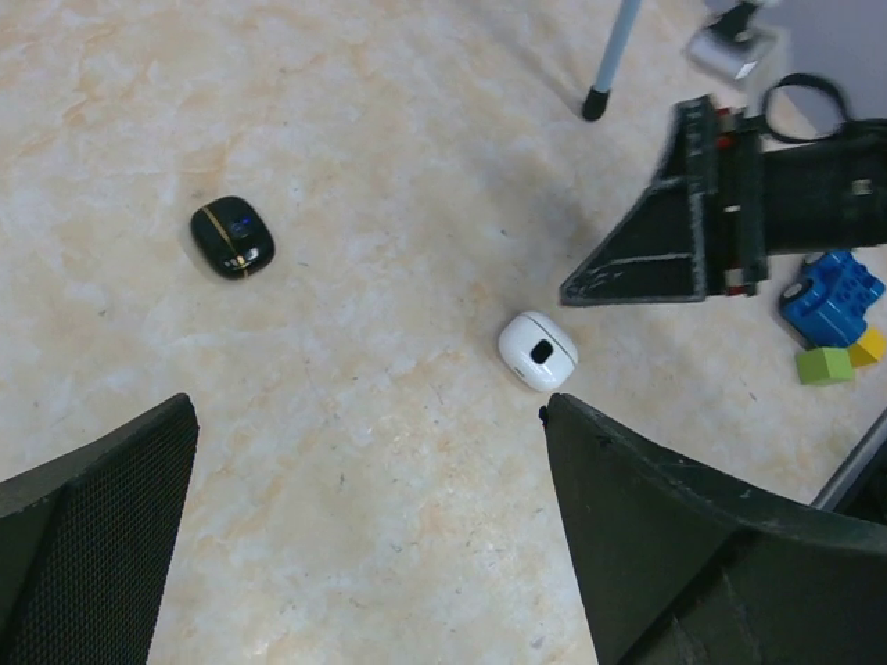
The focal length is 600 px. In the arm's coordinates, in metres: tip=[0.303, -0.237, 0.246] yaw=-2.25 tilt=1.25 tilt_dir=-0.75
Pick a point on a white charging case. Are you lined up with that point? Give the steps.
White charging case: at (539, 352)
Where the gripper would land if lowered vertically: (282, 501)
Gap right in the picture ~ 0.163 m
Gap up in the picture ~ 0.099 m
Picture right, in the arm's axes = (cos(yaw), sin(yaw)) = (cos(-2.25), sin(-2.25)) = (-0.628, -0.778)
Picture up, in the arm's axes = (-sin(yaw), cos(yaw)) = (0.778, -0.628)
Move = gap right * picture right + gap up * picture up = 0.163 * (-0.628, -0.778) + 0.099 * (0.778, -0.628) = (-0.025, -0.189) m
Target = tip + move = (0.303, -0.237) + (-0.025, -0.189) = (0.278, -0.426) m
Distance to move = sqrt((-0.025)**2 + (-0.189)**2) = 0.191 m
Lined up (within 0.02 m)? 0.191 >= 0.02, so no
